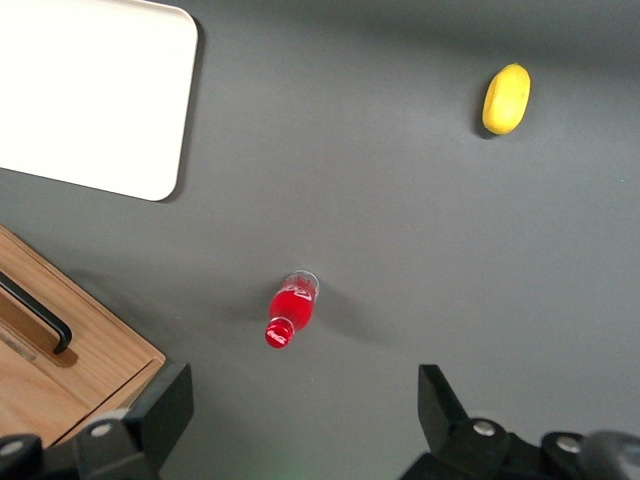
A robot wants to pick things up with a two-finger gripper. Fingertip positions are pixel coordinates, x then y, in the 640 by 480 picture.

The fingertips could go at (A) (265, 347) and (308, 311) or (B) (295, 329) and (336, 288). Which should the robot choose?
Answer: A

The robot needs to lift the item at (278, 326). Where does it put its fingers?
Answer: [[262, 316], [303, 334]]

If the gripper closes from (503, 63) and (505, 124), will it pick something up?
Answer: No

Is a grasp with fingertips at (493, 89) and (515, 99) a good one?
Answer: No

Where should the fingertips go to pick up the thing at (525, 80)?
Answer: [[470, 95], [533, 107]]

